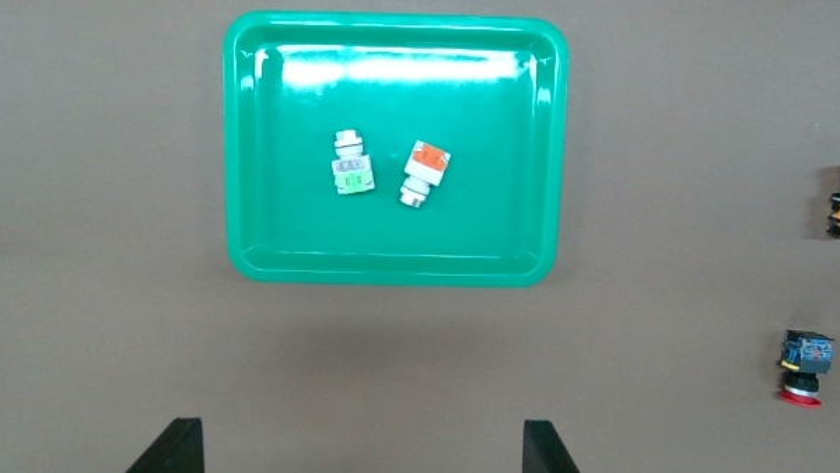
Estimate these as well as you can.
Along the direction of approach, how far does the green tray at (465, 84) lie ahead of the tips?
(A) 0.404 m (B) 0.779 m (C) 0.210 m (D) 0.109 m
(A) 0.404 m

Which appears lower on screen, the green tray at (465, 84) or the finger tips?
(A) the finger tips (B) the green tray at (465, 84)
(A) the finger tips

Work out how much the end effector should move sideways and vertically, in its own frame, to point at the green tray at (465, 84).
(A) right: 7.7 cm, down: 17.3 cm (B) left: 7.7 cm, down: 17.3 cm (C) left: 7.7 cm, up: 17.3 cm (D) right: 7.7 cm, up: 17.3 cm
(D) right: 7.7 cm, up: 17.3 cm

